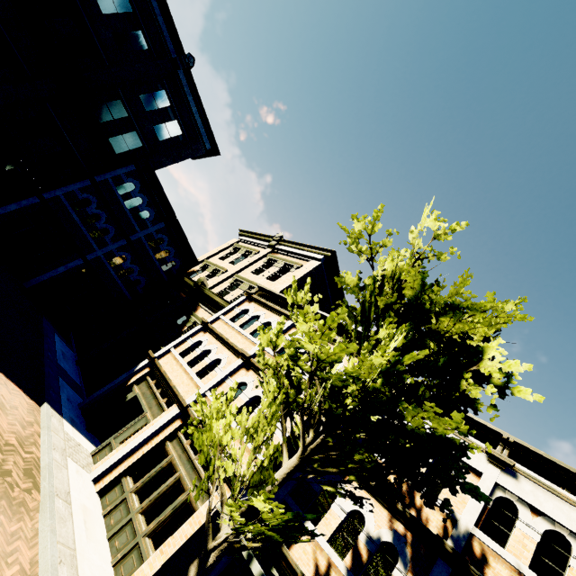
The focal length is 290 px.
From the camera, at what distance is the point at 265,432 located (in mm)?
5375

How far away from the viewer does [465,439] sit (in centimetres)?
861

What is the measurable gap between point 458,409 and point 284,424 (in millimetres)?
3581

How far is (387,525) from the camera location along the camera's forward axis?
24.9ft

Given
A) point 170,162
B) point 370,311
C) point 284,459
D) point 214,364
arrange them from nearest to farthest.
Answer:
point 284,459
point 370,311
point 214,364
point 170,162

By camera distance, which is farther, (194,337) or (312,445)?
(194,337)

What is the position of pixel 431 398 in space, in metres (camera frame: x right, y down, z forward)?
(2.76, 2.12, 5.54)

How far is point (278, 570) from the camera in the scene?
7520 millimetres

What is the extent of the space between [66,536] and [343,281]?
8.60m

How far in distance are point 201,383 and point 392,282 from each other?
27.4 feet

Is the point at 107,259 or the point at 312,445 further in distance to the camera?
the point at 107,259

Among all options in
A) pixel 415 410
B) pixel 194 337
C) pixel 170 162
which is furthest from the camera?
pixel 170 162

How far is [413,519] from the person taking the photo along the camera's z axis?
740cm

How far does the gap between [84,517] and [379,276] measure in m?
9.68

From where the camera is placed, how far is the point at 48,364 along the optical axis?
1184cm

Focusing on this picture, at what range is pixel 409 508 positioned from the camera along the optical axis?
25.5 feet

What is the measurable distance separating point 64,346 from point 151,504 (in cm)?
1184

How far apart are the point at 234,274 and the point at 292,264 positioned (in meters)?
4.28

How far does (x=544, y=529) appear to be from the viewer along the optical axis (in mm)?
6758

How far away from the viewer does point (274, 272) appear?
19.2 m

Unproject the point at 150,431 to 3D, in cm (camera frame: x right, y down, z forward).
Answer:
(-472, 493, 990)

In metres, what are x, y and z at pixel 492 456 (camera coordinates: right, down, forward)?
(5.72, 4.71, 8.05)

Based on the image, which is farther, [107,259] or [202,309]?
[107,259]
